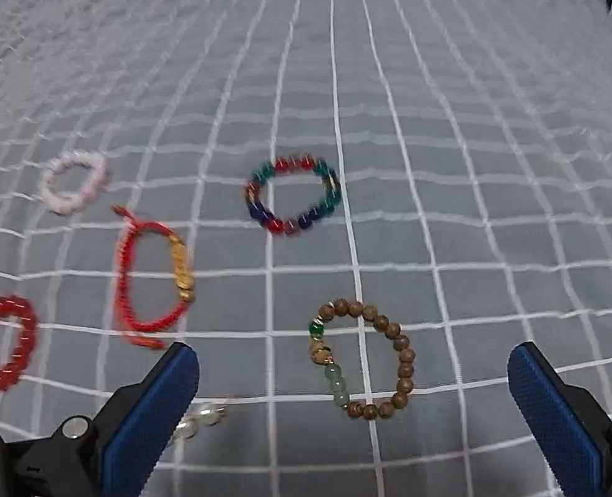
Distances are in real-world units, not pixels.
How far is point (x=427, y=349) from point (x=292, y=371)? 2.9 inches.
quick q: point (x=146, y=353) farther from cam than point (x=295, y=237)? No.
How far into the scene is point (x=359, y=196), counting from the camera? 9.8 inches.
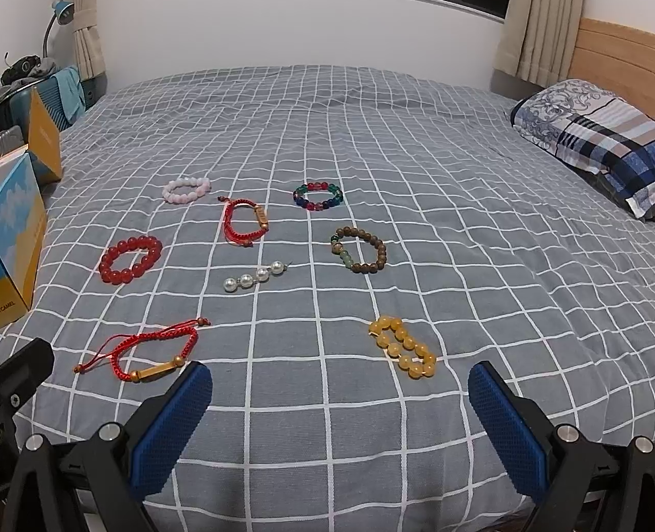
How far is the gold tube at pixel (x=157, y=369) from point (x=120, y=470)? 6.3 inches.
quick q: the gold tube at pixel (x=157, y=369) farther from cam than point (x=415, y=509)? Yes.
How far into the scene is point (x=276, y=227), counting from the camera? 13.4 inches.
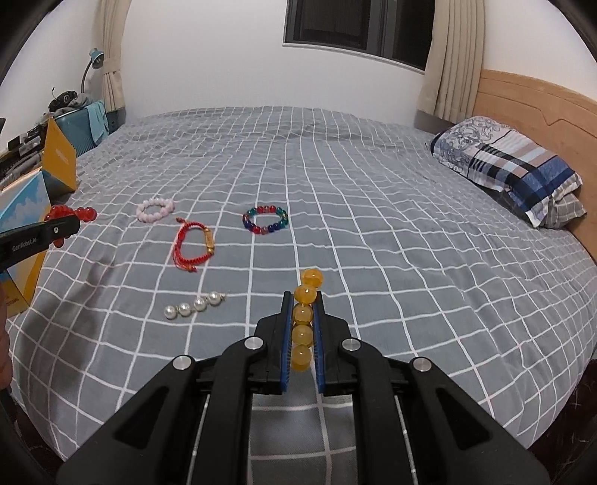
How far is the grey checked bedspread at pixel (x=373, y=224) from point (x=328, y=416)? 10.5 inches.
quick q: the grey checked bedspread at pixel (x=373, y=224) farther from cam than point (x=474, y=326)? Yes.
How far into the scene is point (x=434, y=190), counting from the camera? 20.0 inches.
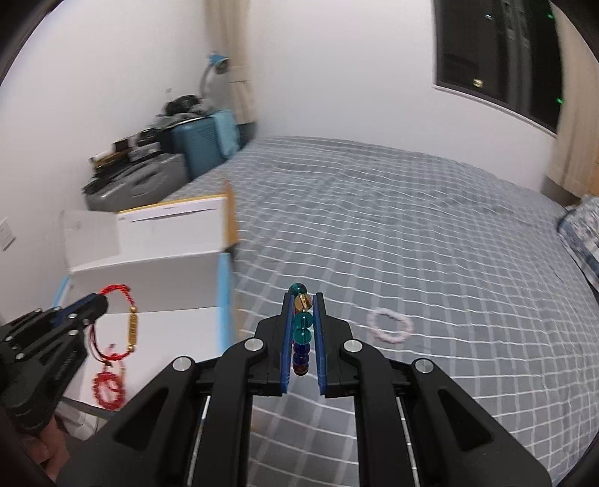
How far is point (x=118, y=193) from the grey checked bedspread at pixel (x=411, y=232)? 38.0 inches.
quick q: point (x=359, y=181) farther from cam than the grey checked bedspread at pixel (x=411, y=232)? Yes.
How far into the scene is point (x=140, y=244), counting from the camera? 19.1 inches.
